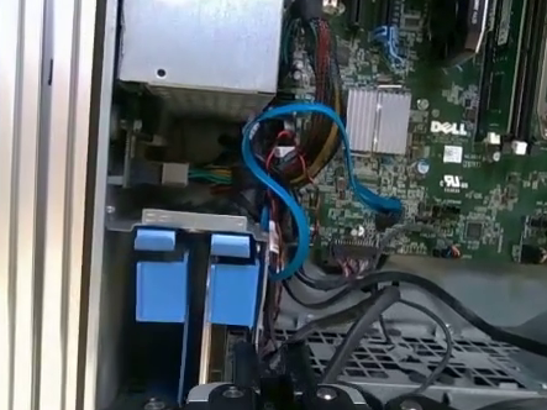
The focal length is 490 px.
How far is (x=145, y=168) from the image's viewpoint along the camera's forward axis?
0.704 ft

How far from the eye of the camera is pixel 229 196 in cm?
30.0

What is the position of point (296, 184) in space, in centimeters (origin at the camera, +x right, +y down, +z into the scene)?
(1.4, -1.2, 29.8)

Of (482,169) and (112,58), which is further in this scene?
(482,169)

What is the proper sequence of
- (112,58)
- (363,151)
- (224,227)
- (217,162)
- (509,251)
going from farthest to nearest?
(509,251)
(363,151)
(217,162)
(224,227)
(112,58)

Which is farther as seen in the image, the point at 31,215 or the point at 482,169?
the point at 482,169

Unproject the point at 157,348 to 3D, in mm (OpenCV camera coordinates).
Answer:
(-70, 87, 288)

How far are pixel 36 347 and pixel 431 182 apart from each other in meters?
0.310

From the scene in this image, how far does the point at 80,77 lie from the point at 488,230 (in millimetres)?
315

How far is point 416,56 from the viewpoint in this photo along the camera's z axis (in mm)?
351

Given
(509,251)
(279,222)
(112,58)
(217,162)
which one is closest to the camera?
(112,58)

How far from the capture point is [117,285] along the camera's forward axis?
0.228 meters

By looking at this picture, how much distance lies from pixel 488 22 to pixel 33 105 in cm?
29.5

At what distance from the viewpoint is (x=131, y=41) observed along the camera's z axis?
0.184 m

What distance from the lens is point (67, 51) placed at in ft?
1.100

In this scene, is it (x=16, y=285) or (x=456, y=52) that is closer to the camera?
(x=456, y=52)

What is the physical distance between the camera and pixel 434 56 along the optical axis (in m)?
0.329

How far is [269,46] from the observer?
193 mm

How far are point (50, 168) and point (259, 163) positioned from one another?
174 mm

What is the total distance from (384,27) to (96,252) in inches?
9.65

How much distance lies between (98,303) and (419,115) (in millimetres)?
260

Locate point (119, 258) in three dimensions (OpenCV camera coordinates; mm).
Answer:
(-70, 24, 215)

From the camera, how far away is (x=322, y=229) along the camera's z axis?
0.352 meters
